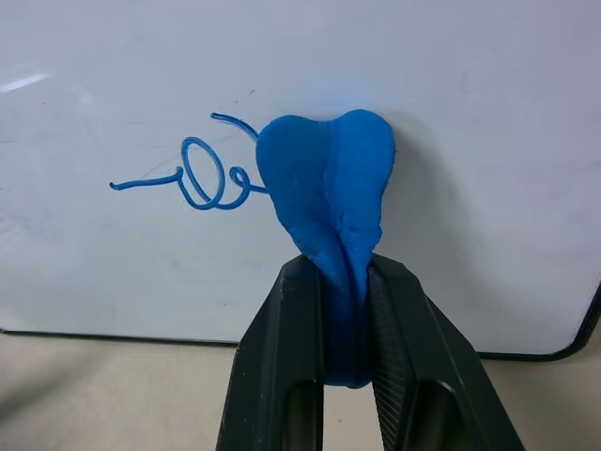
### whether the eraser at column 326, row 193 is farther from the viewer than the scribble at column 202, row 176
No.

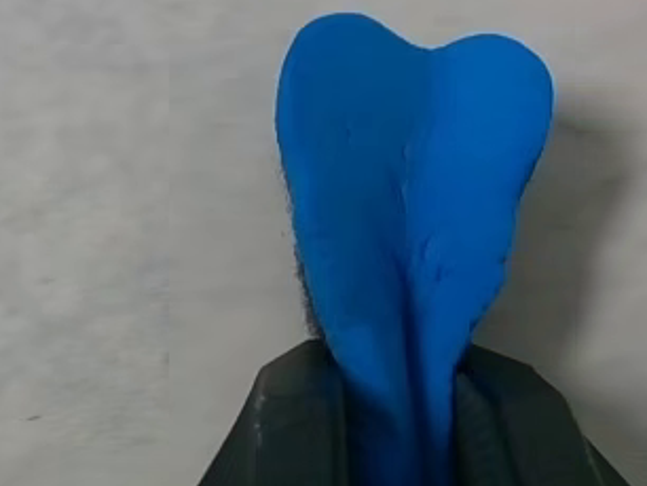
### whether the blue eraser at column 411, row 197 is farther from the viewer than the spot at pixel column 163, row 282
No.

